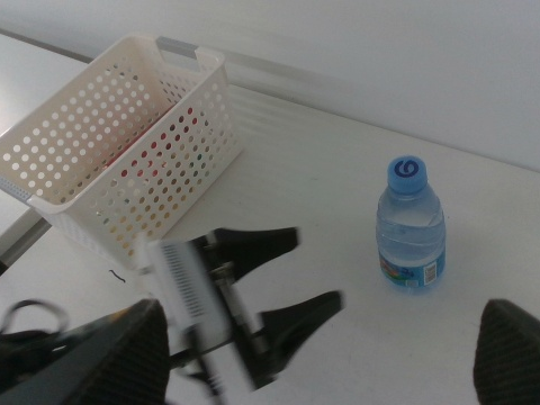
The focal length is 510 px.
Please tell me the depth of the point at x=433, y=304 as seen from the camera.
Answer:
51.1 cm
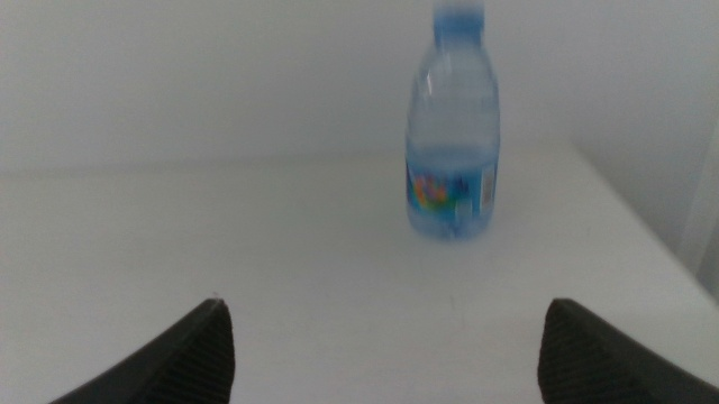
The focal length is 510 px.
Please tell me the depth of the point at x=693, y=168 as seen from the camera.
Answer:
54.7 cm
